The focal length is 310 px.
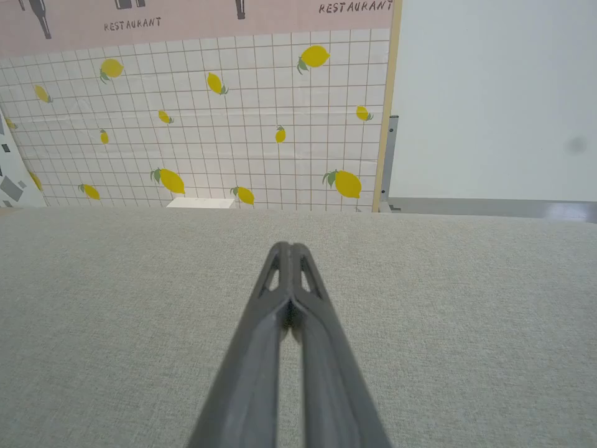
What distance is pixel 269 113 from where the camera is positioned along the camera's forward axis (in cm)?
87.6

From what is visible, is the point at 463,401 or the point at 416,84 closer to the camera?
the point at 463,401

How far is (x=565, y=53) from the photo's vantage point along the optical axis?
87.0 centimetres

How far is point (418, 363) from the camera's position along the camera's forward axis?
0.772 feet

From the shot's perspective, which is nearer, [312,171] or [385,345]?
[385,345]

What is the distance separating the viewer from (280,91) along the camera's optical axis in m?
0.845

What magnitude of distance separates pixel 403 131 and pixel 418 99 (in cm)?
10.3

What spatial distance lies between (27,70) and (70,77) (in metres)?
0.152

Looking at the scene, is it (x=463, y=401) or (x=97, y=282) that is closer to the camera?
(x=463, y=401)

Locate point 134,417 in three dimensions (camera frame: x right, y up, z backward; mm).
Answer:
(-114, -134, -204)

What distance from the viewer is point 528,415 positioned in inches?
7.94

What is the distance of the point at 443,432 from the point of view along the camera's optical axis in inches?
7.65

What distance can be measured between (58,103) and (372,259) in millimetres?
1117

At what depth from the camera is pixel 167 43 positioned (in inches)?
31.89

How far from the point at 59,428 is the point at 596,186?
4.778 ft

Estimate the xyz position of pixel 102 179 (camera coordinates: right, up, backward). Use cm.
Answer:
(-70.3, 16.0, -105.4)

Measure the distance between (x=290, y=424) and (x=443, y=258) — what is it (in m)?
0.244

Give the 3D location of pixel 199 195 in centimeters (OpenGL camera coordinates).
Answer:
(-34.0, 10.0, -104.0)

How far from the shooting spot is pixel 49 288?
31.5 cm

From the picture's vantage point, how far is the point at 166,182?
103.0 centimetres

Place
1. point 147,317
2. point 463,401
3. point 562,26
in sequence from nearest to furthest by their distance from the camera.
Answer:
point 463,401
point 147,317
point 562,26

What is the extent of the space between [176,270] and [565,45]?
1.162m

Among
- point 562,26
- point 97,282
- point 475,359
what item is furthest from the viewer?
point 562,26
